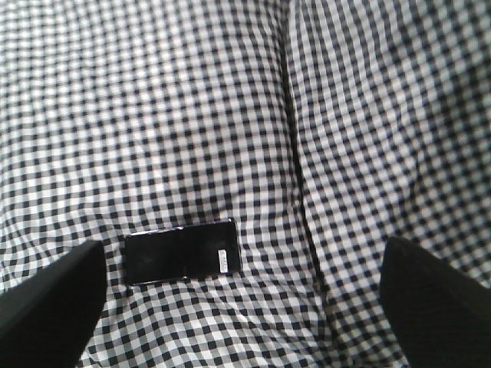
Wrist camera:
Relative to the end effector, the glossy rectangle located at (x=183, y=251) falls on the left.
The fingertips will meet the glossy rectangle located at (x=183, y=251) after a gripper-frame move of 88 mm left, 233 mm down and 372 mm forward.
